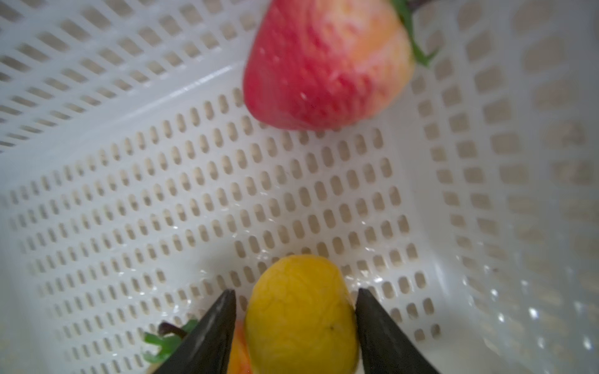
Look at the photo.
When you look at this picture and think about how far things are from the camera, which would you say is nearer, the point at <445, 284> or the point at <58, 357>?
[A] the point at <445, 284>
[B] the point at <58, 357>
[A]
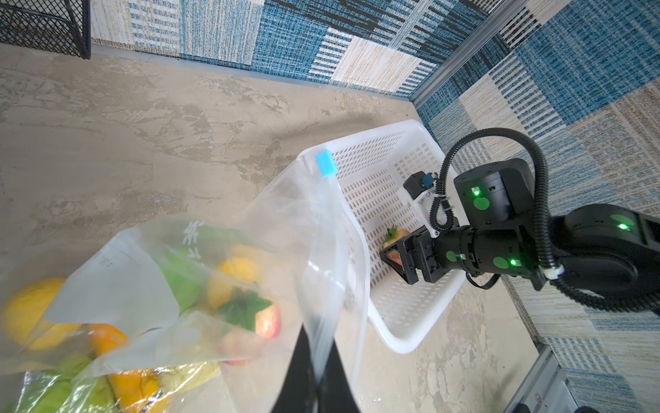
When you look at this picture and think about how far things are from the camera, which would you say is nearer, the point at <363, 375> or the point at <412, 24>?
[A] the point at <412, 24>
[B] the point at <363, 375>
[B]
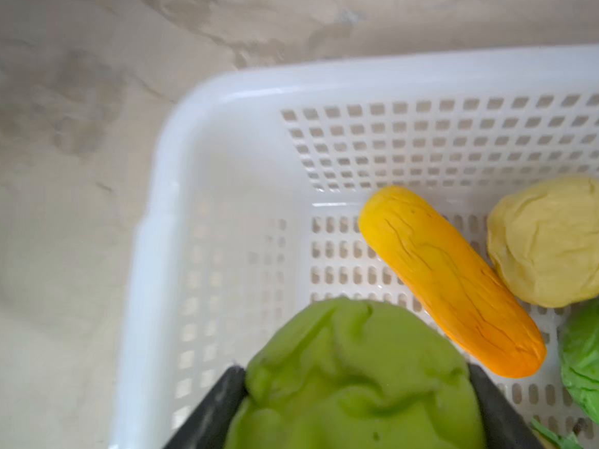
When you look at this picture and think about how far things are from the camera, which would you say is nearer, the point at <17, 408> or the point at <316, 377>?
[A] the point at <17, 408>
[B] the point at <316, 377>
[B]
